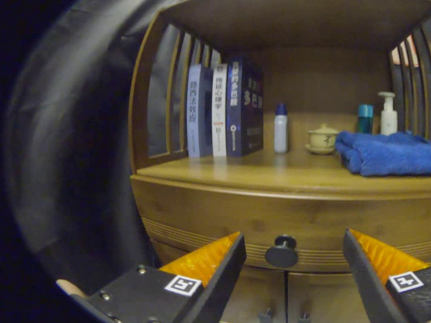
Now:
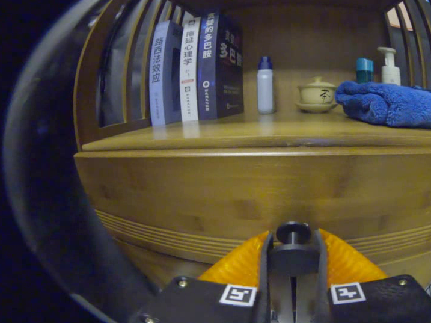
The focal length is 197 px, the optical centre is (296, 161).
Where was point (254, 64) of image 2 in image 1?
[273, 106]
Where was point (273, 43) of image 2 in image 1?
[290, 87]
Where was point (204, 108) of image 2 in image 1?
[231, 148]
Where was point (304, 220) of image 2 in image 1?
[293, 235]
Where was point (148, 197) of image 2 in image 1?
[191, 214]
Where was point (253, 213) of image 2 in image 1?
[262, 228]
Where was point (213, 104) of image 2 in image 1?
[238, 146]
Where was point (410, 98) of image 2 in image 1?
[379, 155]
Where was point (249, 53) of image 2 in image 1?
[269, 95]
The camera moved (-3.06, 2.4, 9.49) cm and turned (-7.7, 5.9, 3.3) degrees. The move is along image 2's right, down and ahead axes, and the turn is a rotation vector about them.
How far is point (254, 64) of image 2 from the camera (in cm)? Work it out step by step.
Match in image 1: (273, 106)
Lens distortion: too large to triangulate
Depth by eye ≈ 43.5 cm
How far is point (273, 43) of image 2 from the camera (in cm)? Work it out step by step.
Match in image 1: (290, 87)
Lens distortion: too large to triangulate
Depth by eye ≈ 41.7 cm
